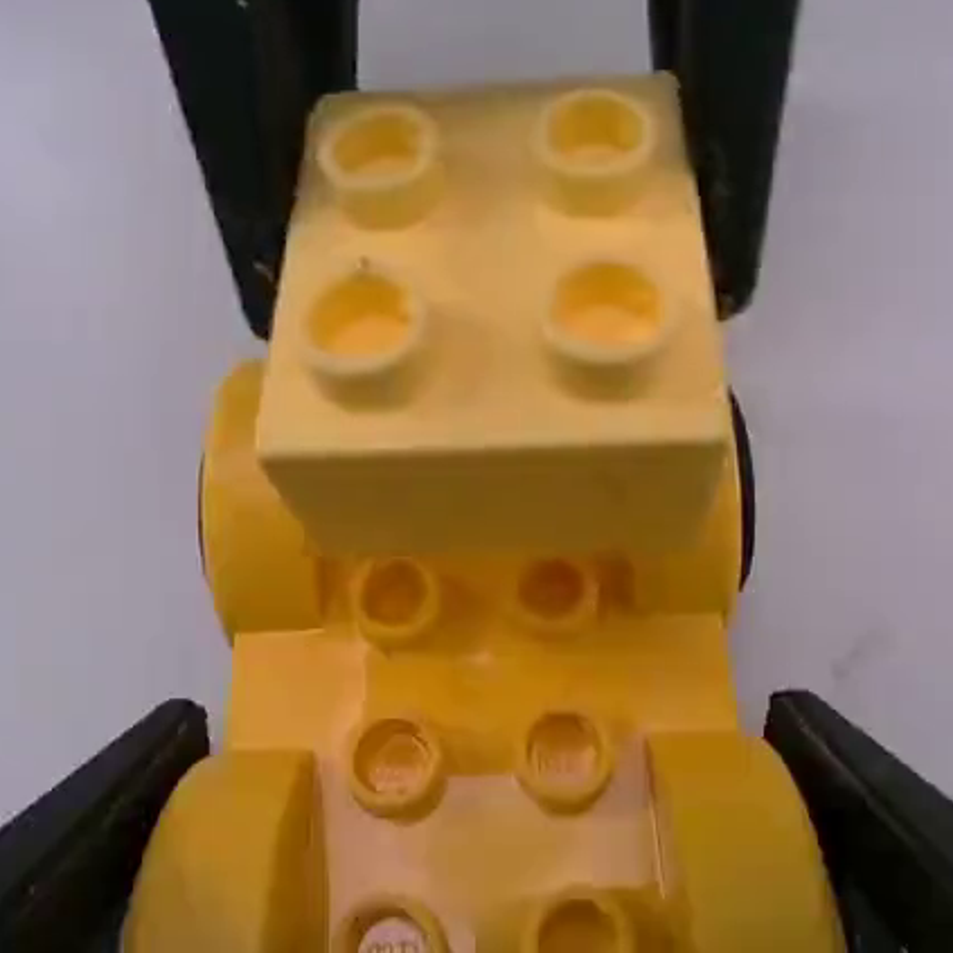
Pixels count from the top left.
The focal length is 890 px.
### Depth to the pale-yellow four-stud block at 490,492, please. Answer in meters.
0.065 m.

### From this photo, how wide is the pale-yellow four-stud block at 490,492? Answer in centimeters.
3.2 cm.

